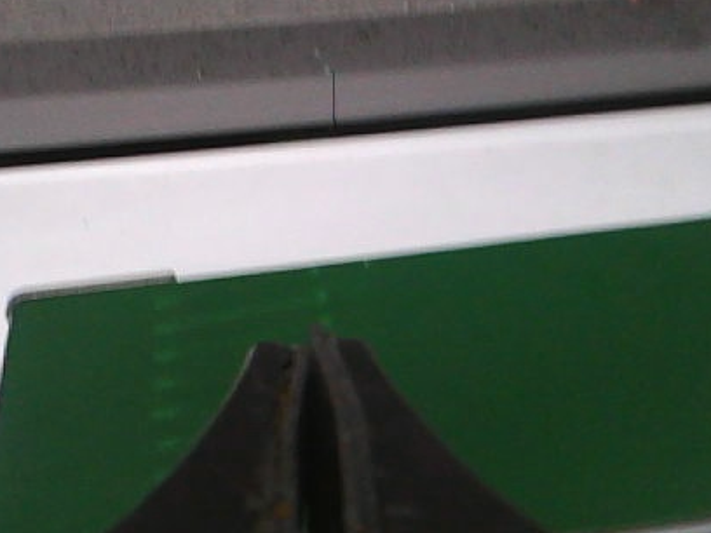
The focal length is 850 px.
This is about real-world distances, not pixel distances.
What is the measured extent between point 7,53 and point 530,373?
0.366 meters

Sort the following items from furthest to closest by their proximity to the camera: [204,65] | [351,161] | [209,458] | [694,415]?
1. [351,161]
2. [204,65]
3. [694,415]
4. [209,458]

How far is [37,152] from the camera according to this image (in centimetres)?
57.5

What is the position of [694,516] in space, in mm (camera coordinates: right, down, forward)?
(122, 90, 329)

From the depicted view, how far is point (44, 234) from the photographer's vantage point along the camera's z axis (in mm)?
527

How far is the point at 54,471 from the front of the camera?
33.6 cm

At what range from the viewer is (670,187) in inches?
22.11

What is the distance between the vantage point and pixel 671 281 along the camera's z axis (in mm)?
409

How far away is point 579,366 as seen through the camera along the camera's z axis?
0.374 meters

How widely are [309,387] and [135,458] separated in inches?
9.59

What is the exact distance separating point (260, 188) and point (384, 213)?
8.4 cm

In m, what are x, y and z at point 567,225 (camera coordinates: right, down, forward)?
(0.130, -0.026, 0.537)

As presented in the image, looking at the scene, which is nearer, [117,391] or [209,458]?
[209,458]

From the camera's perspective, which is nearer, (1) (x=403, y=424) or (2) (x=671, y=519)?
(1) (x=403, y=424)

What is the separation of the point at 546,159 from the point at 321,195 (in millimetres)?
155

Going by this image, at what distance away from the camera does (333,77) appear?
0.563m

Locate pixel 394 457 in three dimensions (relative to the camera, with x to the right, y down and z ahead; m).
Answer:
(0.004, 0.019, 0.087)

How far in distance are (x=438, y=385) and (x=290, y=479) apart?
0.286m

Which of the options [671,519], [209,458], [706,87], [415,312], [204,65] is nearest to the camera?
[209,458]

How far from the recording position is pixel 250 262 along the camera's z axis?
0.513 m

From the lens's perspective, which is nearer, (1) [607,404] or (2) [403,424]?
(2) [403,424]

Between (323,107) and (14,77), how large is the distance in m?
0.202

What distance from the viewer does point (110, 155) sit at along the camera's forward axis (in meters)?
0.583
